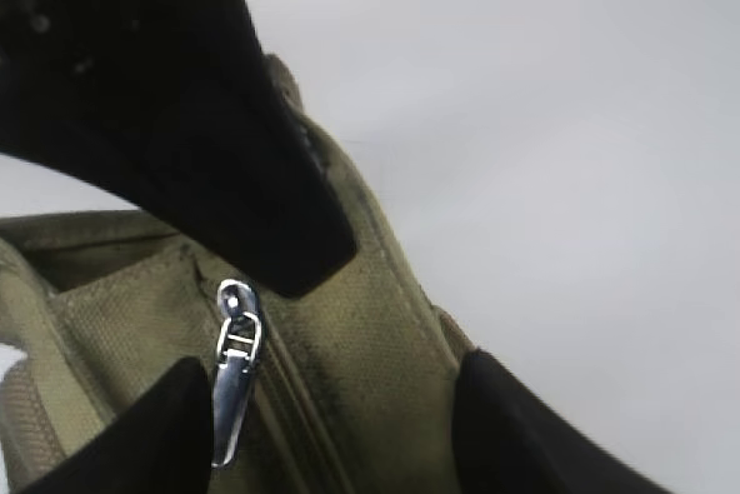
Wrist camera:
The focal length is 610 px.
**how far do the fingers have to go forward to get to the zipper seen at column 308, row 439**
0.6 inches

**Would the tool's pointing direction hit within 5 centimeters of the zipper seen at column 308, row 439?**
yes

